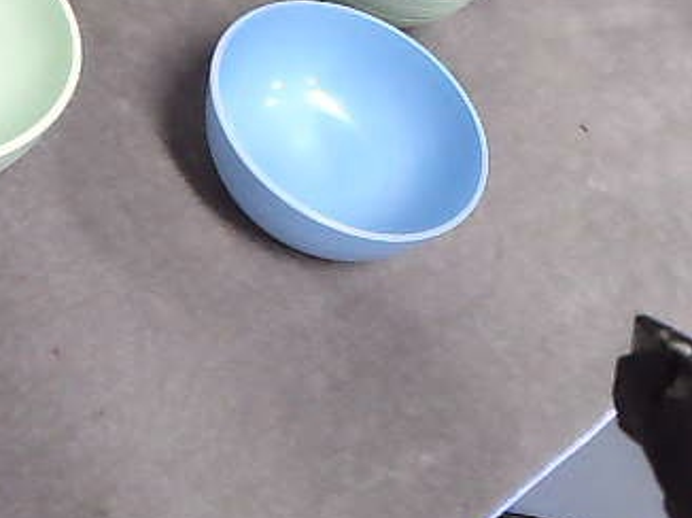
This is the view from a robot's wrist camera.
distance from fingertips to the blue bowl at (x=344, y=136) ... 36.2 cm
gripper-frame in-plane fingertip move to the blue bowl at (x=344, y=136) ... right: 2.2 cm, down: 9.0 cm
